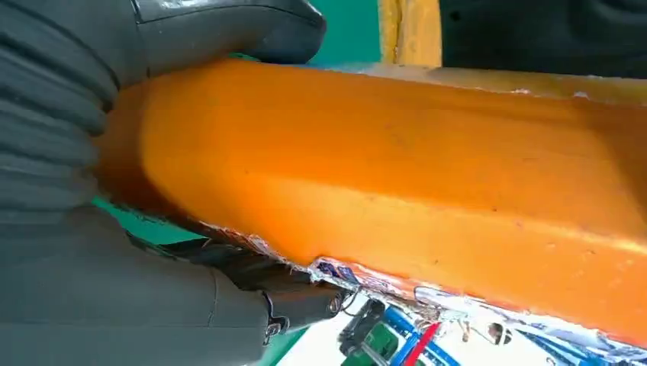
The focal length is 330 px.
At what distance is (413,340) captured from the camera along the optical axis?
2253 millimetres

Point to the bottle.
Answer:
[427, 168]
